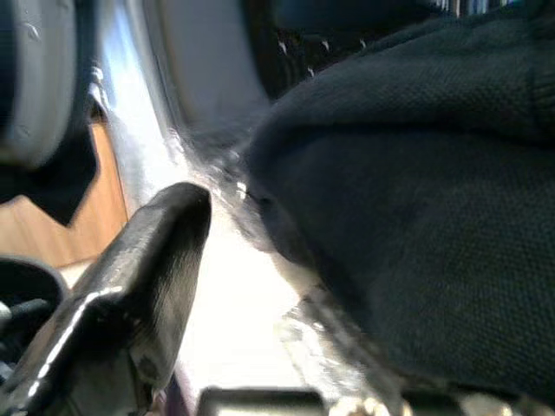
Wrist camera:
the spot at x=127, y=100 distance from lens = 0.277 m
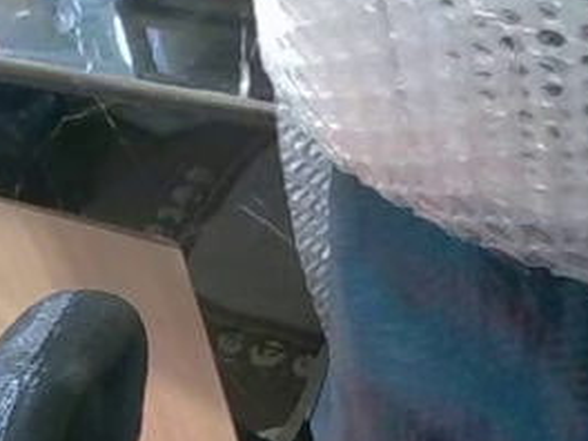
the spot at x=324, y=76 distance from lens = 0.189 m
